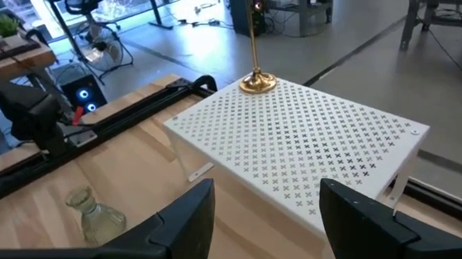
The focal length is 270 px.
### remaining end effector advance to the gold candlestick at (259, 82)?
0.383 metres

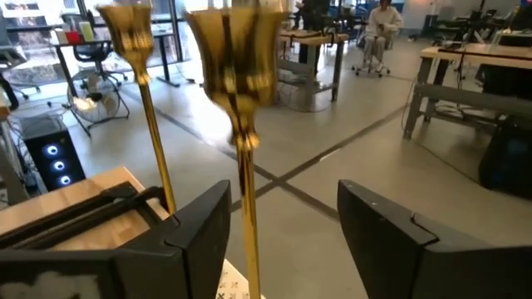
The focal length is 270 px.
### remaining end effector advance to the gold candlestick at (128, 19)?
0.065 metres

